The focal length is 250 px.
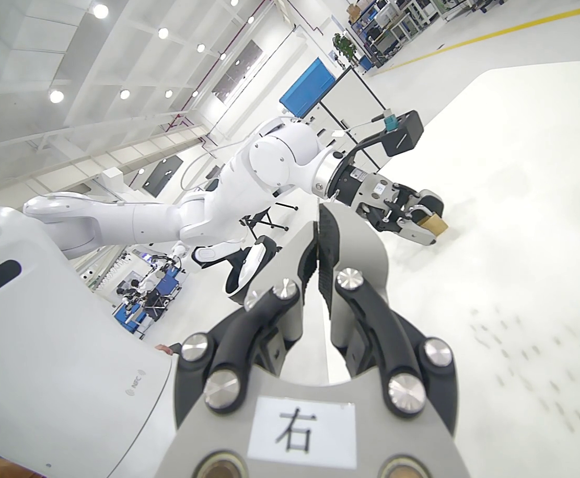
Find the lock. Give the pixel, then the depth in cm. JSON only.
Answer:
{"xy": [436, 225], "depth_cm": 33.2}

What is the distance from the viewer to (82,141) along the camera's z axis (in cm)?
416.2

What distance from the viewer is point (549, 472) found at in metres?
0.14

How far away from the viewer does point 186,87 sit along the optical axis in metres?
5.57

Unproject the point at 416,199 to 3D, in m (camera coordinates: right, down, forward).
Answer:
(0.185, -0.057, 0.343)

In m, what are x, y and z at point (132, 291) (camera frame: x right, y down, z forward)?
(-2.704, 0.915, 4.533)

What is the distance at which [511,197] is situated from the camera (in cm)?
28.1

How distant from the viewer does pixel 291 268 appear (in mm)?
100

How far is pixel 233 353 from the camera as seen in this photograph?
0.227ft

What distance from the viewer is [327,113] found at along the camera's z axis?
200.8cm

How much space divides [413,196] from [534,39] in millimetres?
2596

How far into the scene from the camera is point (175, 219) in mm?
522

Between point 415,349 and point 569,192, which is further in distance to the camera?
point 569,192

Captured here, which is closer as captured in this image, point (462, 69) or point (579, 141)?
point (579, 141)

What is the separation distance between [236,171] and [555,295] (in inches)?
16.08

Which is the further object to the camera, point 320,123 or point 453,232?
point 320,123

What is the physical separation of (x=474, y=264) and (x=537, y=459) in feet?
0.59

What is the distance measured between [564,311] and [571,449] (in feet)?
0.33
